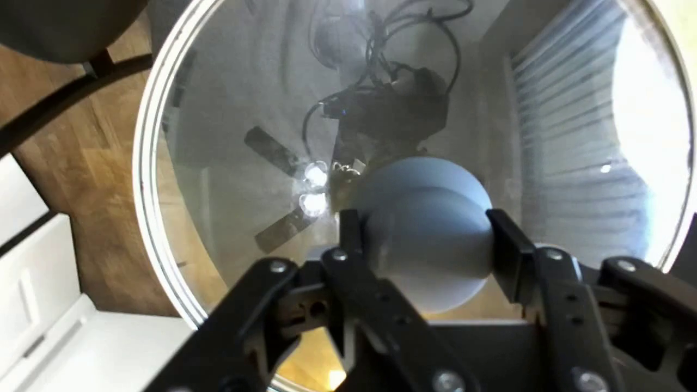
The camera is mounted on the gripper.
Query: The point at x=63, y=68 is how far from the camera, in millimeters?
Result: Estimated at 1233 millimeters.
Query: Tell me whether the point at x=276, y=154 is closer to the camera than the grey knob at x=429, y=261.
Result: no
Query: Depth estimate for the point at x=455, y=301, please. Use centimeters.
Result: 14.6 centimeters, roughly.
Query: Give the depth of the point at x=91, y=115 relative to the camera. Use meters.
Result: The depth is 1.293 meters.
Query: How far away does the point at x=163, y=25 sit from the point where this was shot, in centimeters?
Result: About 33.1 centimeters.
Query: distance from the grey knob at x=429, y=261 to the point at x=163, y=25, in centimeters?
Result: 31.1 centimeters
